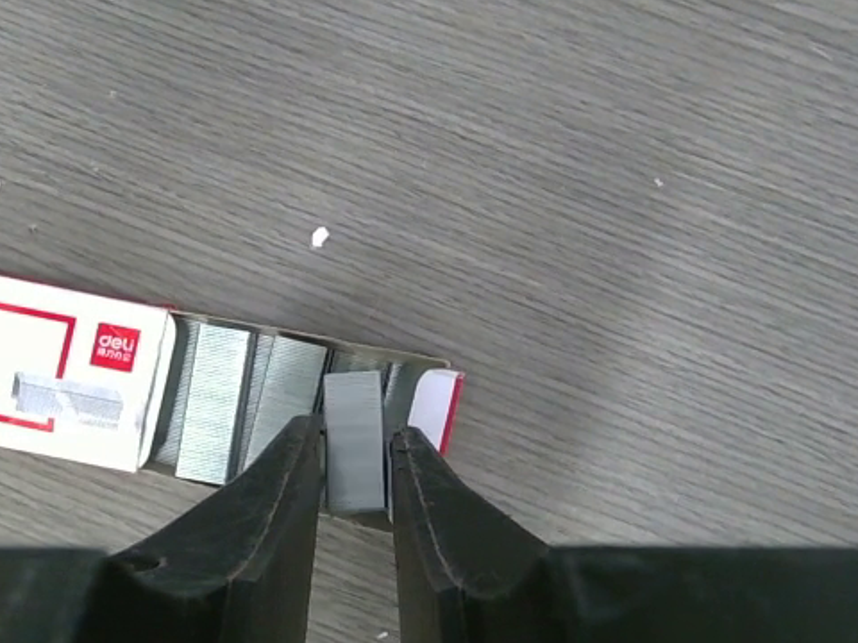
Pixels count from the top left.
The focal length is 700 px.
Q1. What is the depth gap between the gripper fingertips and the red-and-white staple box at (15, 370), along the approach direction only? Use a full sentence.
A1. The gripper's remaining advance to be level with the red-and-white staple box at (15, 370) is 17 millimeters.

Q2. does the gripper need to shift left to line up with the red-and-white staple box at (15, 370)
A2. yes

